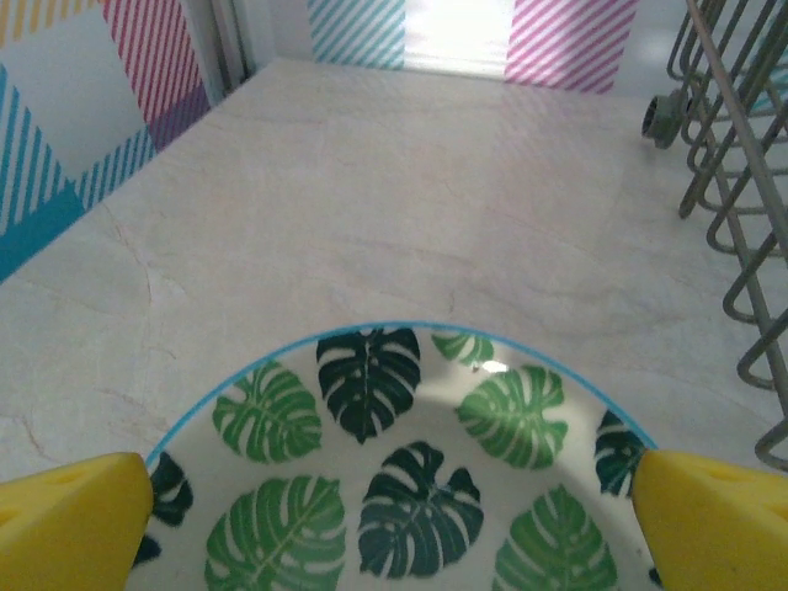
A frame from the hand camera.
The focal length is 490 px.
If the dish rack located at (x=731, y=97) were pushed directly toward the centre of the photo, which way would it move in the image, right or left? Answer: left
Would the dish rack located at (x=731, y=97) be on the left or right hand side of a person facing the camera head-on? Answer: left
